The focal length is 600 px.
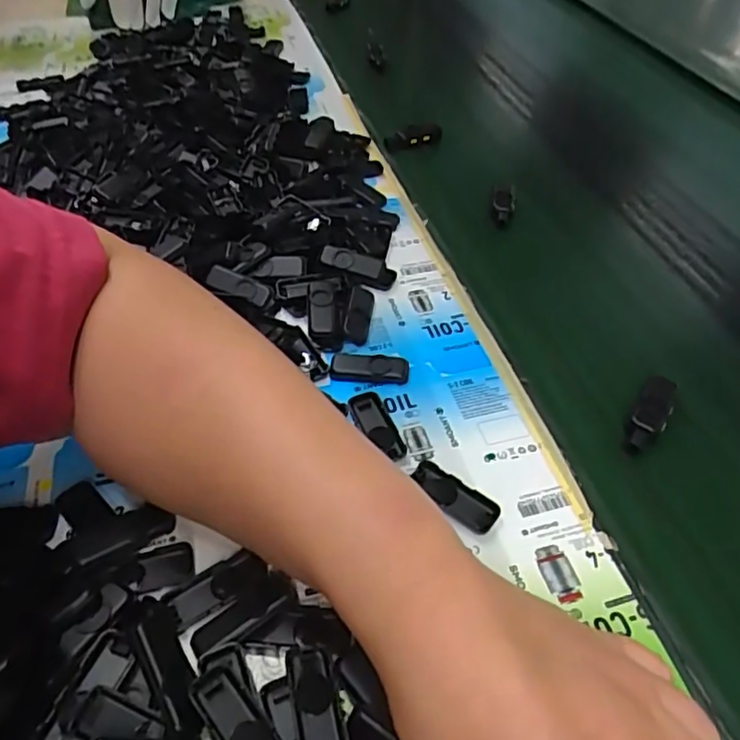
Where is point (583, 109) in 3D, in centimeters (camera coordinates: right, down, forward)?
(38.7, -47.3, 108.9)

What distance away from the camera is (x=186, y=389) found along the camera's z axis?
226mm

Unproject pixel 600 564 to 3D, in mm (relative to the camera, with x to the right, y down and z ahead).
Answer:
(106, 90, 276)

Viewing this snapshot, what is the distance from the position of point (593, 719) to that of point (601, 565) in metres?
0.111

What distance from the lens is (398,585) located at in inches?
7.73

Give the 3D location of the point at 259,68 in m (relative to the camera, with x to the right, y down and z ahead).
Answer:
(-0.117, -0.318, 0.633)

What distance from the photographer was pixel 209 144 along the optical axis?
0.490 m

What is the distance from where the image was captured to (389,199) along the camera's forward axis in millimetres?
476

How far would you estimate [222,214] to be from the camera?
419 mm

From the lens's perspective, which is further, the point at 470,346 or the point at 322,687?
the point at 470,346

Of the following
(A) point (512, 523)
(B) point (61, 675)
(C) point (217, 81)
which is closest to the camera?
(B) point (61, 675)

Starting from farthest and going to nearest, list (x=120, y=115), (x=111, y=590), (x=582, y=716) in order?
(x=120, y=115), (x=111, y=590), (x=582, y=716)

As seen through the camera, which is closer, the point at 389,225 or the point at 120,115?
the point at 389,225

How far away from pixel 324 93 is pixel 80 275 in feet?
1.478

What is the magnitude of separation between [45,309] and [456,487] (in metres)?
0.198

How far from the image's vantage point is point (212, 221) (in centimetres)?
41.1

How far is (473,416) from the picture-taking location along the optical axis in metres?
0.334

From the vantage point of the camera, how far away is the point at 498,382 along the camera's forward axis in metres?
0.350

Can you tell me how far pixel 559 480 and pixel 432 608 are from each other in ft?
0.456

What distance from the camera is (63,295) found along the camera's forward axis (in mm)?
224

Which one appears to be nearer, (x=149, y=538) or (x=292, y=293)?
(x=149, y=538)

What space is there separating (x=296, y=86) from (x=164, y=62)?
0.436ft

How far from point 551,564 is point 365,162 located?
36.0 centimetres
